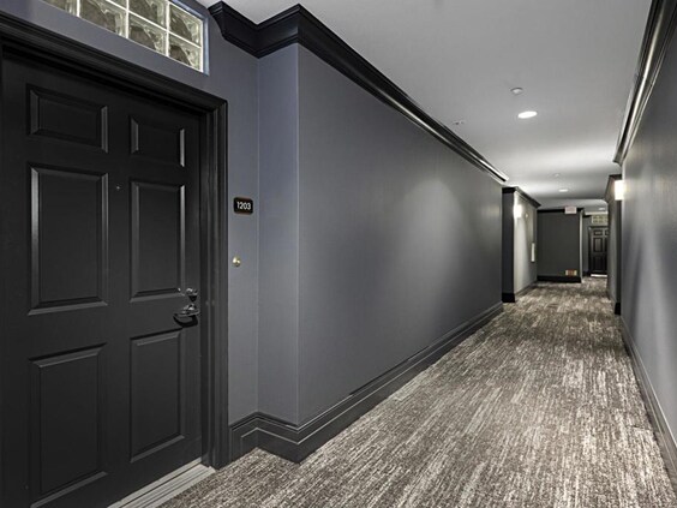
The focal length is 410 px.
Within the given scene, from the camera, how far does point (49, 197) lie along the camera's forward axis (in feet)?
4.89

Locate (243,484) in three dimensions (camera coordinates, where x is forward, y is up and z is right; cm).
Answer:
(185, -104, -43)

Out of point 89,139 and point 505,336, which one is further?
point 505,336

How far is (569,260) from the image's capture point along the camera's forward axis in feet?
38.4

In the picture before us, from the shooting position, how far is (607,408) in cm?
268

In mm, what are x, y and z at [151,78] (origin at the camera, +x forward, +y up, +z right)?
(1723, 730, -777)

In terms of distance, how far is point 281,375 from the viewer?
83.9 inches

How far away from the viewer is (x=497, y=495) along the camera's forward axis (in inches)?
68.9

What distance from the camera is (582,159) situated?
212 inches

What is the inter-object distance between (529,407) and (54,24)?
3.16 metres

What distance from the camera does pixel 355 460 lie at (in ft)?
6.74

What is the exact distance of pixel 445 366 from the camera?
3.67 m

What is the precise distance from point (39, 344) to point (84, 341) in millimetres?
152

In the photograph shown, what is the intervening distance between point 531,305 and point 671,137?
18.6 ft

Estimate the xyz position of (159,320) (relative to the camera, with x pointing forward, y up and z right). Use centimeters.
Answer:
(186, -30, -81)

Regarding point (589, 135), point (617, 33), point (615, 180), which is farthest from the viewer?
point (615, 180)

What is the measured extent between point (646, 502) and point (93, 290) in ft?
7.89

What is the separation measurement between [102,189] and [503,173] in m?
5.97

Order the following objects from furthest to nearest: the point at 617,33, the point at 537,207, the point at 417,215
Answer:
the point at 537,207 → the point at 417,215 → the point at 617,33

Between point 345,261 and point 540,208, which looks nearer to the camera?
point 345,261

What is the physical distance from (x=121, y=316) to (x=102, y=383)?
0.27m

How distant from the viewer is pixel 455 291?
451cm

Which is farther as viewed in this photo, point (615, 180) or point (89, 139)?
point (615, 180)
